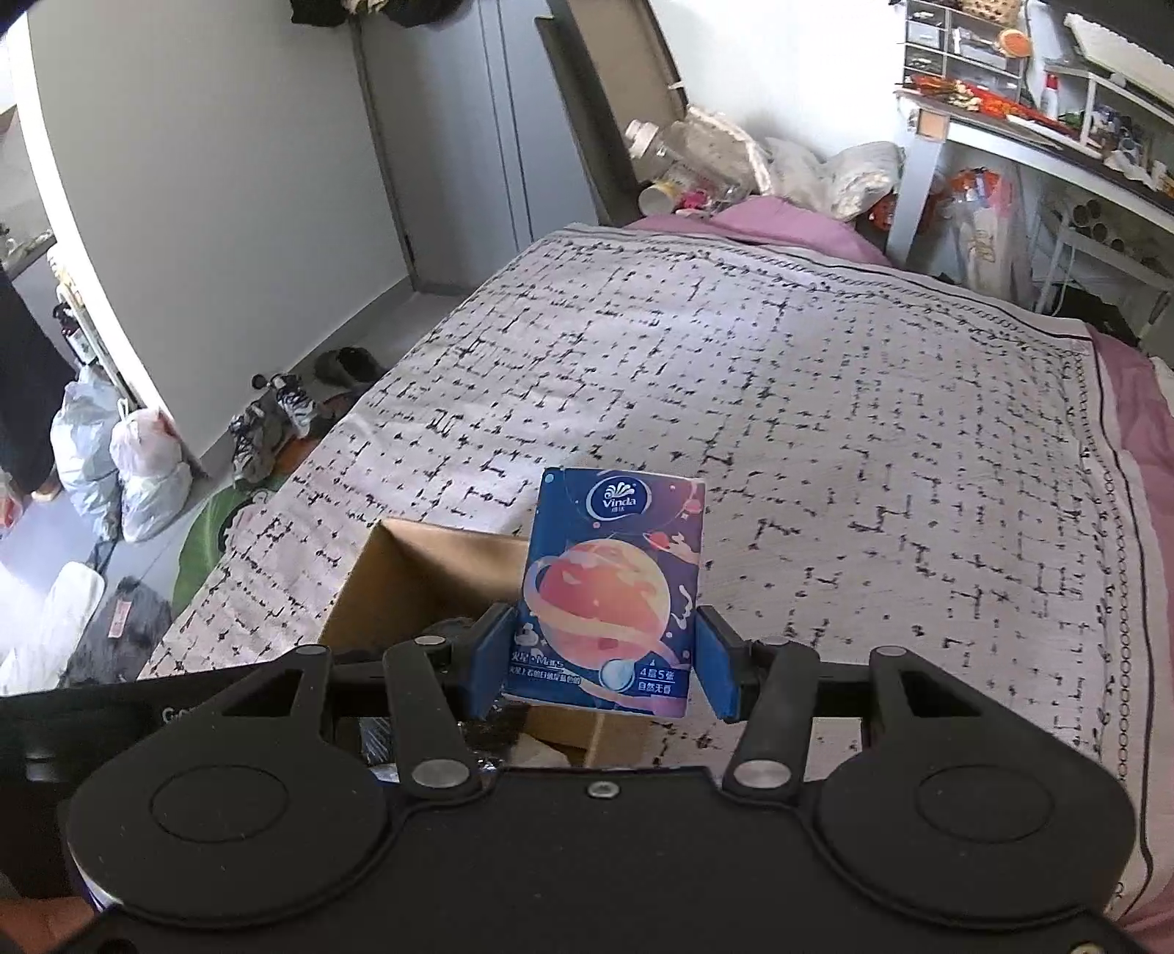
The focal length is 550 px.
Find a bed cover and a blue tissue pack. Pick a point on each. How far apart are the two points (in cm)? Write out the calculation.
Bed cover: pixel (915, 465), depth: about 37.5 cm
Blue tissue pack: pixel (609, 588), depth: about 13.5 cm
Difference in the image plane: about 24.3 cm
Depth difference = 37.5 - 13.5 = 24.0 cm
Total distance = sqrt(difference in the image plane^2 + depth difference^2) = sqrt(24.3^2 + 24.0^2) = 34.2 cm
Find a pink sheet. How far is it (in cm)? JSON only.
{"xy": [764, 220], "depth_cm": 70.6}
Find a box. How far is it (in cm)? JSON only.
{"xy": [417, 574], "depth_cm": 31.8}
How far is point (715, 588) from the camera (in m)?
0.33
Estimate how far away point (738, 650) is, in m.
0.10
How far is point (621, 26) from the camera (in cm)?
76.7
